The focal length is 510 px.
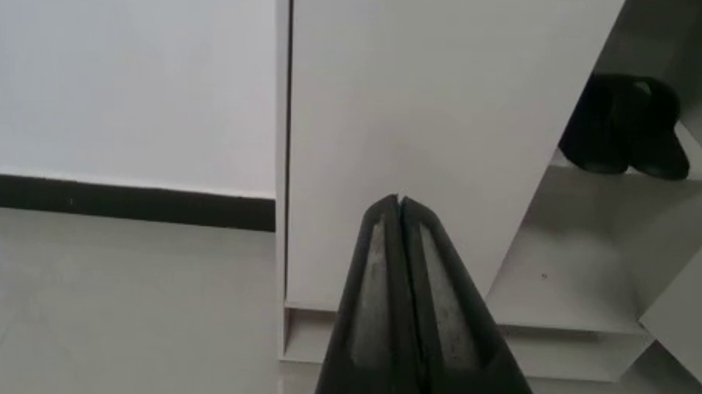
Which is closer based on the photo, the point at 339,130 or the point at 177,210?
the point at 339,130

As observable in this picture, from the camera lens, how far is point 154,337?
0.51 m

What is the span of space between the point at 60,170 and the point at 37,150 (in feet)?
0.10

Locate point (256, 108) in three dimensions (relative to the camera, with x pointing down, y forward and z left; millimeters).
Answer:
(-91, 534, 98)

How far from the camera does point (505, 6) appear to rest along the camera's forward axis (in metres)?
0.27

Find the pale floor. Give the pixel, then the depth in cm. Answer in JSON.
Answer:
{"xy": [68, 353], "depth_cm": 49.3}

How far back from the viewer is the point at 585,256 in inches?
20.72

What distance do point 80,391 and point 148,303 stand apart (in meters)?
0.11

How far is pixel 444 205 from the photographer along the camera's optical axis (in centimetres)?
35.8

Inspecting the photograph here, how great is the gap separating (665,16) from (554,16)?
0.901 feet

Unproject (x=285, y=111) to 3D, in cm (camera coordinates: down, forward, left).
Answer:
(-5.0, 30.3, 3.9)

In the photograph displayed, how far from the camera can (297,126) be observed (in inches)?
12.26

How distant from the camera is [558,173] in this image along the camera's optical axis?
0.59 metres

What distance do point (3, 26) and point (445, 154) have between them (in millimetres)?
439

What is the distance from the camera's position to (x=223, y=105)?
53.2 centimetres

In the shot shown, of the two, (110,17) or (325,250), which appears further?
(110,17)

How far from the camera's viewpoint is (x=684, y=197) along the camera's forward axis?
44.3 centimetres
